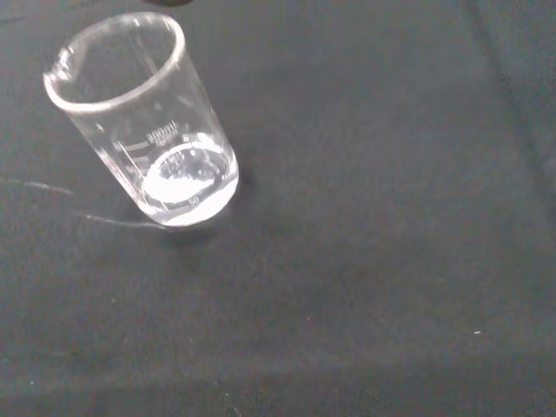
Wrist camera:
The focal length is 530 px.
the spot at pixel (486, 370) z-depth ... 22 centimetres
the spot at pixel (65, 201) z-depth ... 33 centimetres
the spot at pixel (268, 276) z-depth ... 27 centimetres
